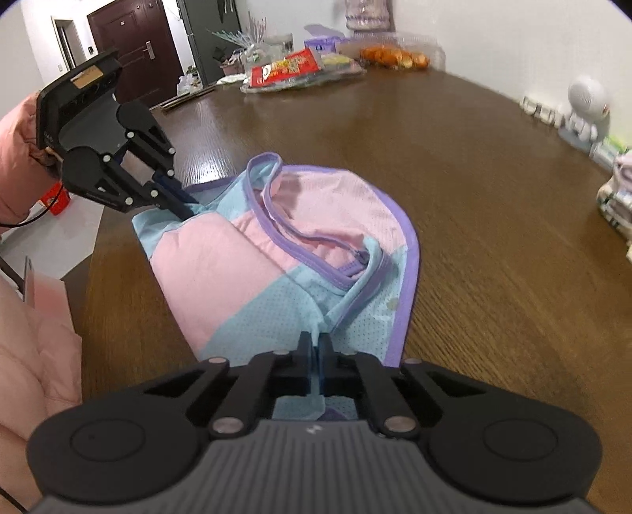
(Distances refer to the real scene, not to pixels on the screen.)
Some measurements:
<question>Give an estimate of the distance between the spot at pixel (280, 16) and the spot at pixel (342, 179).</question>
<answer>about 178.8 cm</answer>
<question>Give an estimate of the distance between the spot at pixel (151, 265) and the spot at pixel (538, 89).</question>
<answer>about 70.5 cm</answer>
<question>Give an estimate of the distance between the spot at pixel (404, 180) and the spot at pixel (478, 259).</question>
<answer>about 12.0 cm</answer>
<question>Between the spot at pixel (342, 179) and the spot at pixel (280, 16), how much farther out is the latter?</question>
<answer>about 102.4 cm</answer>
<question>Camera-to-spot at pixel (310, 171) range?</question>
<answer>about 30.7 cm</answer>
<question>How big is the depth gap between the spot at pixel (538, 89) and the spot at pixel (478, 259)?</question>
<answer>about 16.9 cm</answer>
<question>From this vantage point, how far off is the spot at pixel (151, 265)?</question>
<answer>about 23.9 cm</answer>
